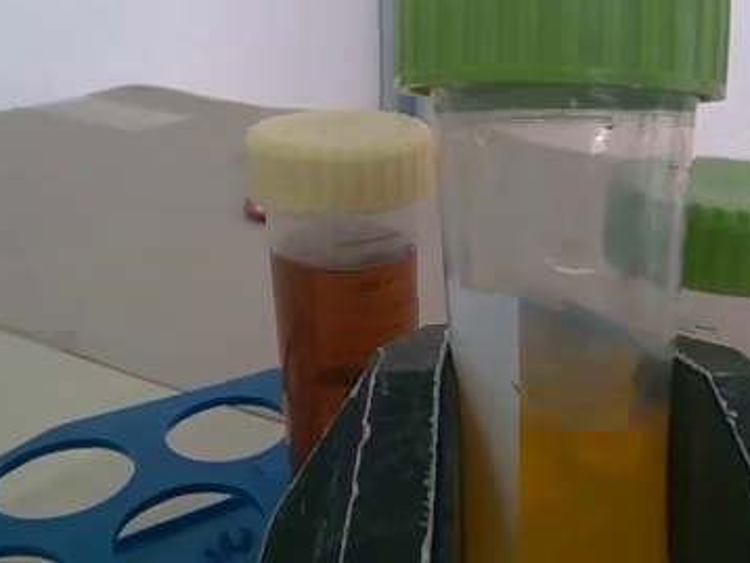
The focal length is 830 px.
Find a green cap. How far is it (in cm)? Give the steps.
Pixel: (570, 13)
Opposite edges: (398, 18), (727, 25)
Size in the image = sqrt((727 - 398)^2 + (25 - 18)^2) = 329 px
Actual size ≈ 3.0 cm
Distance = focal length * actual size / size in the image = 830 * 3.0 / 329 = 7.6 cm
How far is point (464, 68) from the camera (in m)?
0.073
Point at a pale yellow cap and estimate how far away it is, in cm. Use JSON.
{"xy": [315, 160], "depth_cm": 14.1}
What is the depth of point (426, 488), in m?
0.062
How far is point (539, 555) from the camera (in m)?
0.080
